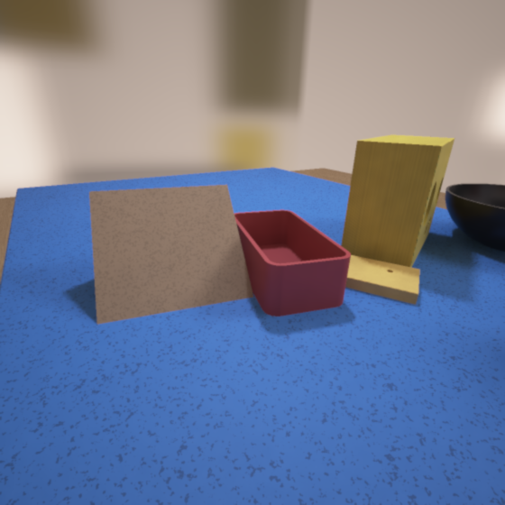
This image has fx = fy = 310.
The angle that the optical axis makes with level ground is 24°.
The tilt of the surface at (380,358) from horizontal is 0°.
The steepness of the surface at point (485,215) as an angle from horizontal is 77°.
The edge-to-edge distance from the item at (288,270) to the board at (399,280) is 0.5 centimetres.
